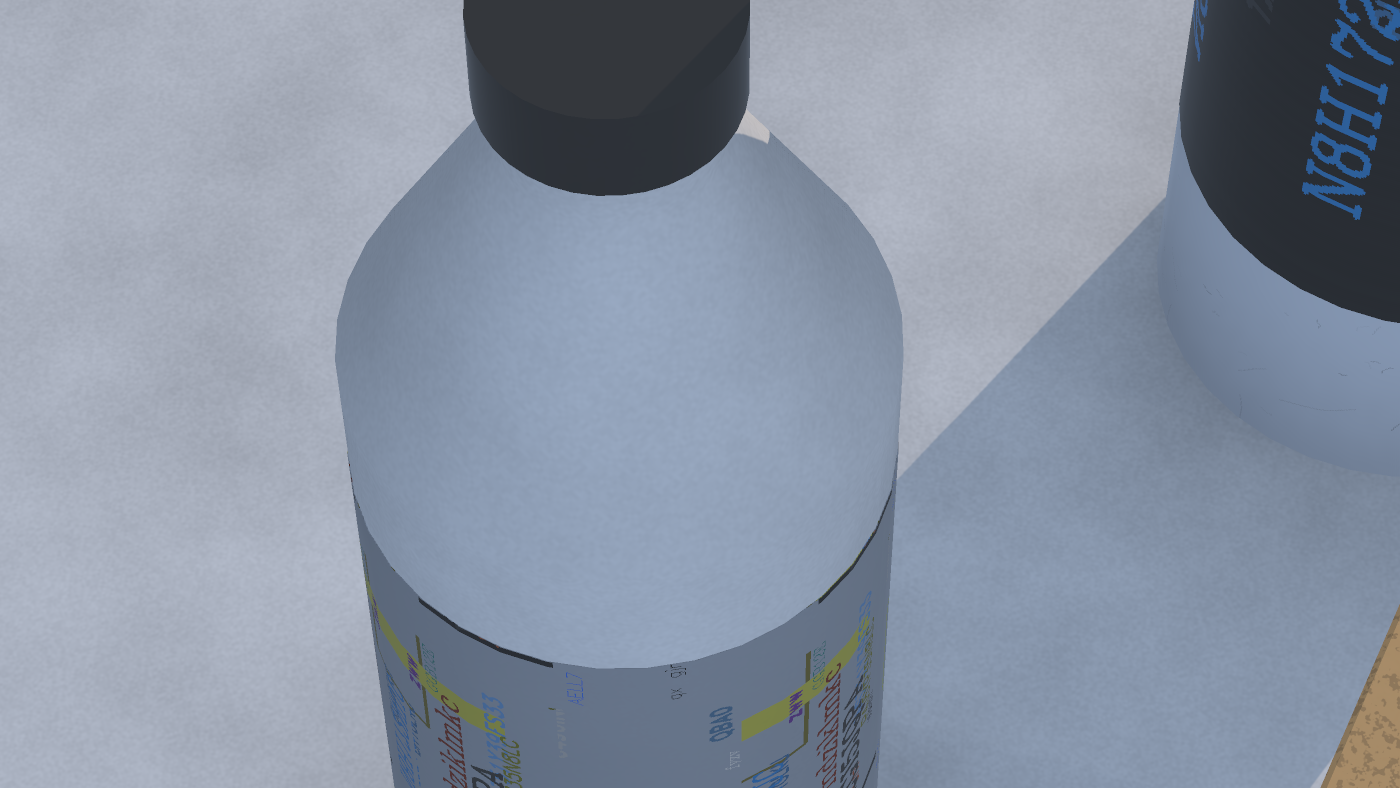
(1) Depth estimate for the bottle at (623, 425), please. [metres] Reply in plain English.
Solution: Relative to the camera, the bottle at (623, 425) sits at a depth of 0.444 meters.
(2) Depth estimate for the point at (384, 742), please. [metres] Reply in plain English.
Solution: Relative to the camera, the point at (384, 742) sits at a depth of 0.600 meters.
(3) Depth estimate for the point at (842, 413), please. [metres] Reply in plain English.
Solution: Relative to the camera, the point at (842, 413) sits at a depth of 0.458 meters.
(4) Depth estimate for the point at (308, 510), please. [metres] Reply in plain English.
Solution: Relative to the camera, the point at (308, 510) sits at a depth of 0.623 meters.
